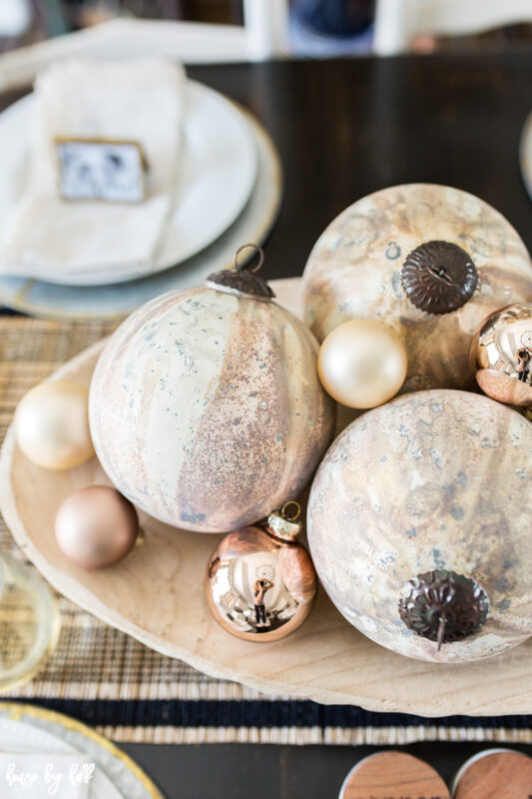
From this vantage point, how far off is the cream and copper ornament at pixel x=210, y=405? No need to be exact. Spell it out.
Five hundred ninety-four millimetres.
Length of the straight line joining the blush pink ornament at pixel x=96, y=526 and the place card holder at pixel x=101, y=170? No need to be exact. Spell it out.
Three hundred sixty-one millimetres.
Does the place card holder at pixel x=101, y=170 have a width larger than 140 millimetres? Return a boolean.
False
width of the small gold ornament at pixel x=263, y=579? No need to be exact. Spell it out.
Sixty-seven millimetres.
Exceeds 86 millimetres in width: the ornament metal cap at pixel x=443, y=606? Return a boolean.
False
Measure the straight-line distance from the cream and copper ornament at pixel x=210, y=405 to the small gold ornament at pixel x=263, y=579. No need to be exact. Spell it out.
One hundred ten millimetres.
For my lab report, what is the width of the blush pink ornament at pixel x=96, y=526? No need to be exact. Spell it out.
Fifty-two millimetres.
